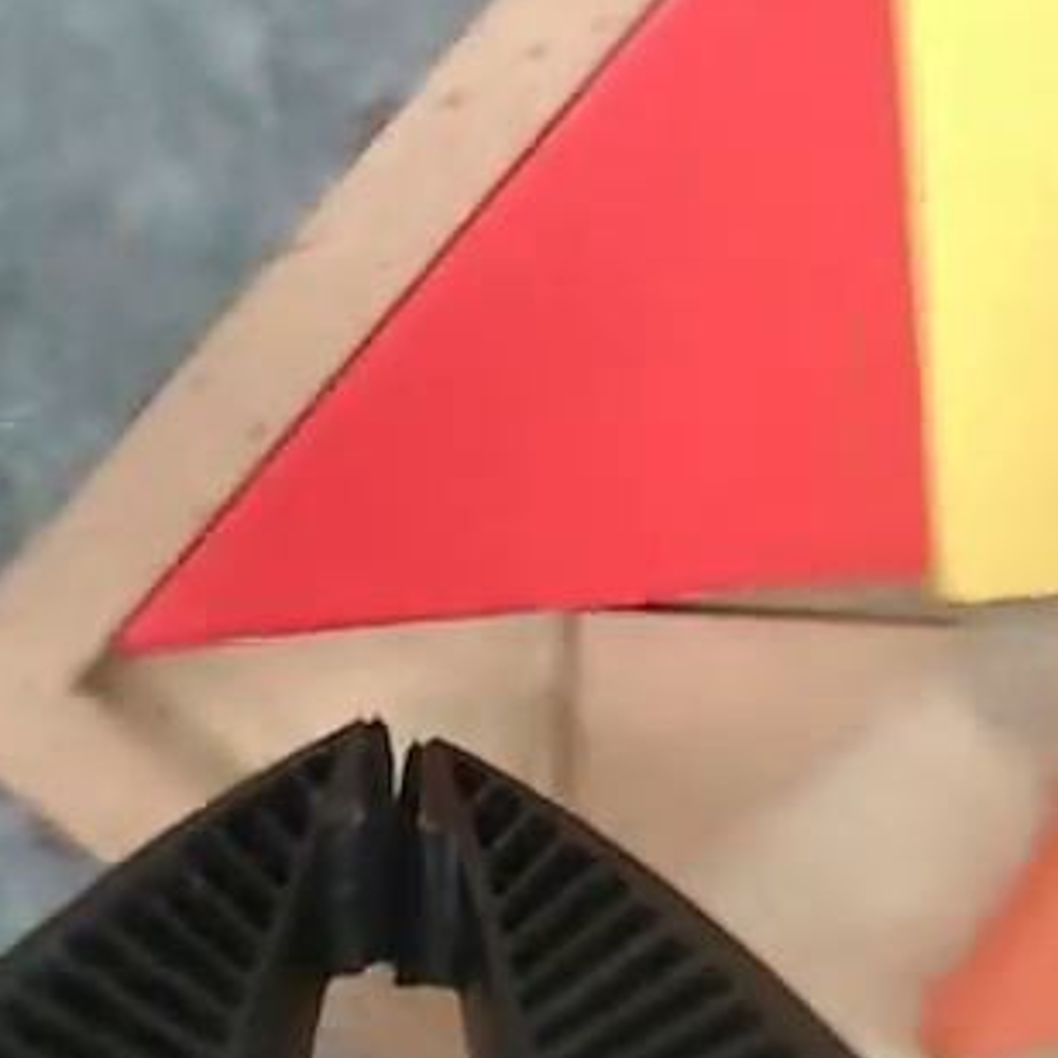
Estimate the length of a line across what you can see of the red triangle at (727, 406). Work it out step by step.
Actual size ≈ 5.0 cm
Opposite edges: (490, 204), (921, 571)
Size in pixels = sqrt((921 - 490)^2 + (571 - 204)^2) = 566 px
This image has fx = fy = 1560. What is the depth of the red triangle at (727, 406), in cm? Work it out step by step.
Distance from the camera = focal length * actual size / size in pixels = 1560 * 5.0 / 566 = 13.8 cm
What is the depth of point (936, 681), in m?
0.147
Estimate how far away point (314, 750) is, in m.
0.118
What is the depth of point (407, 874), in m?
0.118
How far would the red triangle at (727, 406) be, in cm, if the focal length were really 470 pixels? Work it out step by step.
Distance from the camera = focal length * actual size / size in pixels = 470 * 5.0 / 566 = 4.2 cm
